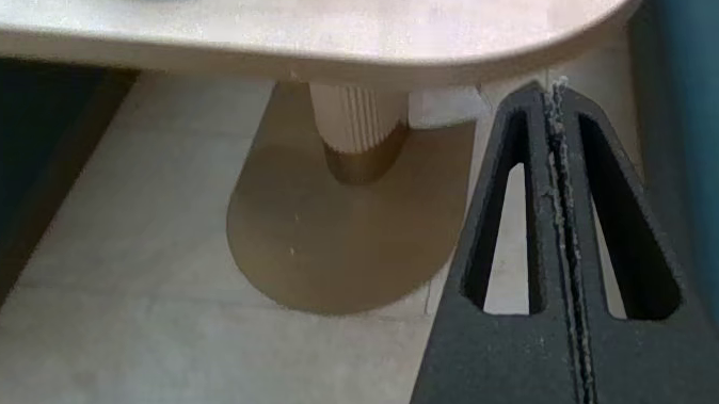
Checking: how far is pixel <367, 318> from my camera right now?
=> approx. 1.081 meters
So how far away from us is pixel <63, 380> in this picture?
=> approx. 1.077 meters
In terms of depth, which comes first from the camera: pixel <297, 157> or pixel <480, 62>?
=> pixel <480, 62>
Give me the range from the camera to pixel <217, 328>.
=> approx. 1.099 meters
Is pixel <348, 188> less than 2 meters away from where the picture was taken?
=> yes
what is distance of pixel <256, 178> to the camera
=> approx. 1.254 meters
